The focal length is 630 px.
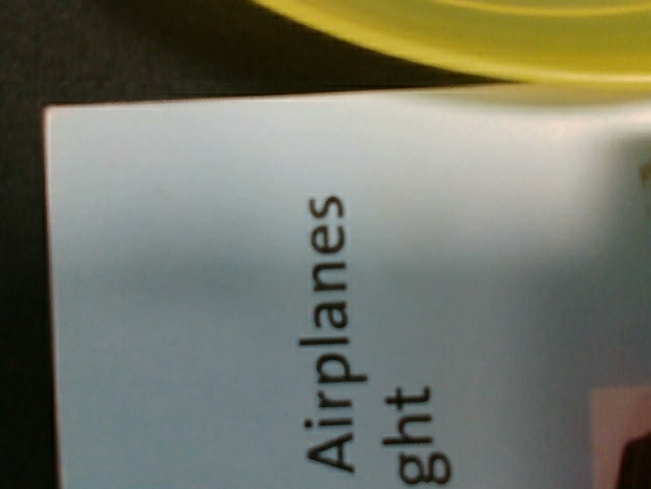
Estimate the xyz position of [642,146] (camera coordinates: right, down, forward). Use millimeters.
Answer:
(38, -12, 77)

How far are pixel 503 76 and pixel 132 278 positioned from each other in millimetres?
50

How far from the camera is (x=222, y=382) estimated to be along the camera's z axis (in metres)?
0.078

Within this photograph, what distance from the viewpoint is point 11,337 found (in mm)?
90

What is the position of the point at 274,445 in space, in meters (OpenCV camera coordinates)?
(-0.006, 0.025, 0.078)

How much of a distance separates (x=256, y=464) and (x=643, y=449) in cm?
4.7

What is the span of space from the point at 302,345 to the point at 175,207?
0.023 meters

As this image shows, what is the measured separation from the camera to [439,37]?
0.074 meters

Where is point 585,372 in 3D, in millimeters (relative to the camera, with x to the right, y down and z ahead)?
(32, 16, 77)

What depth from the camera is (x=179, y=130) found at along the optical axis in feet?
0.257

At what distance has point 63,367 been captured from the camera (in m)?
0.079

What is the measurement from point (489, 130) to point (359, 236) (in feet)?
0.067

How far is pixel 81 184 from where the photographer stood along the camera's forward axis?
0.079 meters

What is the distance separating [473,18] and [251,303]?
0.047 metres

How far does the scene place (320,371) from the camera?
78mm

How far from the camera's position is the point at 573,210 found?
77 millimetres

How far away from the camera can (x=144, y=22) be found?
89mm
